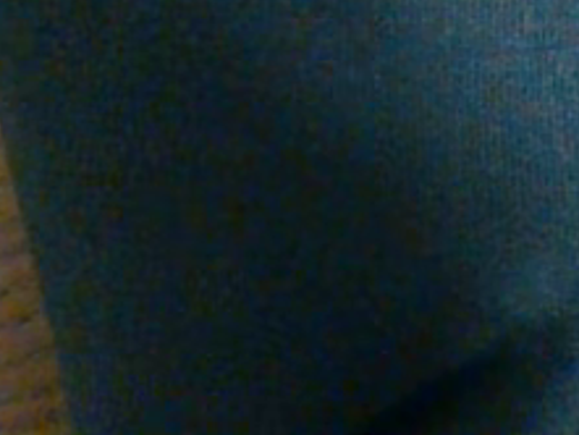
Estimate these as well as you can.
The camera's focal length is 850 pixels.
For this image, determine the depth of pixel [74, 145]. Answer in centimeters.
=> 8.7 centimeters
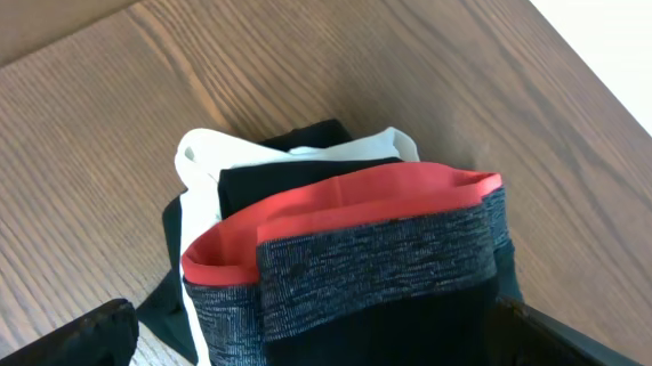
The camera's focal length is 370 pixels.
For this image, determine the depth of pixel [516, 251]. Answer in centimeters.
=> 32.1 centimeters
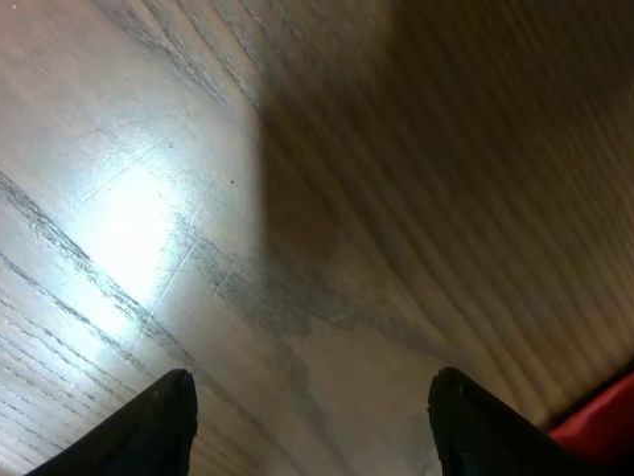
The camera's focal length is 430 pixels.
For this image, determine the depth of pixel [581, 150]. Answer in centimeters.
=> 13.9 centimeters
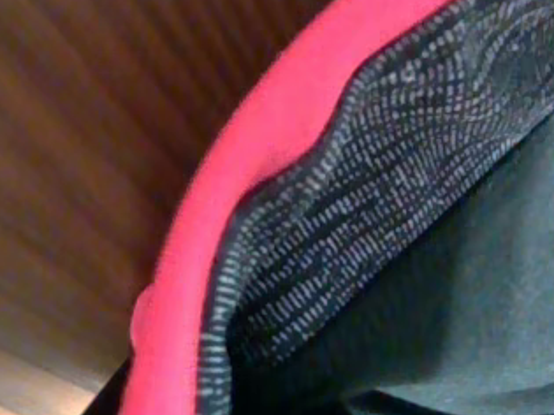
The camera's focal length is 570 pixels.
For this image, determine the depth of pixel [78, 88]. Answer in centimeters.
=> 6.2 centimeters
